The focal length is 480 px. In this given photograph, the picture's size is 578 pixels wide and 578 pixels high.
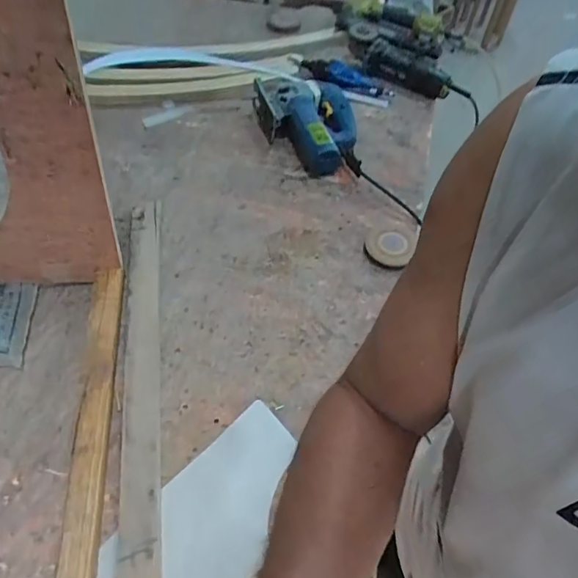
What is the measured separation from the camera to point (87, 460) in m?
0.611

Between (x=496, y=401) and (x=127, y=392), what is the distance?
0.553m

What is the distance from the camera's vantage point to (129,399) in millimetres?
675

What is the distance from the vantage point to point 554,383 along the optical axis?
21.7 centimetres

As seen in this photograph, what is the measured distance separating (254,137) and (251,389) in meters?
0.630

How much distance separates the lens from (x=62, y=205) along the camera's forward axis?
2.103 ft

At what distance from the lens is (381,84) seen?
1180 millimetres

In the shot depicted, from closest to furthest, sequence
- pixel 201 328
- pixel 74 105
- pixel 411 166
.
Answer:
pixel 74 105 < pixel 201 328 < pixel 411 166

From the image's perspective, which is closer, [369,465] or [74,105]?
[369,465]

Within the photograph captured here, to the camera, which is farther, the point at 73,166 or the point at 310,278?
the point at 310,278

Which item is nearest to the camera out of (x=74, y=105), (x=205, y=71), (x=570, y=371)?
(x=570, y=371)

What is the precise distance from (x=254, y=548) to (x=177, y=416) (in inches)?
8.08

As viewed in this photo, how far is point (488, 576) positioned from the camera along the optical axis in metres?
0.293

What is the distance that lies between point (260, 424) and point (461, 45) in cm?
111.4

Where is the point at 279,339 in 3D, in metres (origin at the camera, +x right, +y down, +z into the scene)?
(-0.015, 0.082, 0.775)

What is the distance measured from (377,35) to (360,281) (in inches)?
29.45

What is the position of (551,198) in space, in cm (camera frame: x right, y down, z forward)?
(11.5, -4.0, 21.2)

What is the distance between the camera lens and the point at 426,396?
1.067 ft

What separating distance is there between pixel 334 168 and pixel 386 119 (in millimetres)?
216

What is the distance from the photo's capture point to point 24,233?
68.6 centimetres

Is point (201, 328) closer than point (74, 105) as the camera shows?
No

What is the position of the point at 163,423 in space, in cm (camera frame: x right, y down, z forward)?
(-17.8, 19.0, 68.3)

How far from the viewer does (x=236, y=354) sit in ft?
2.481
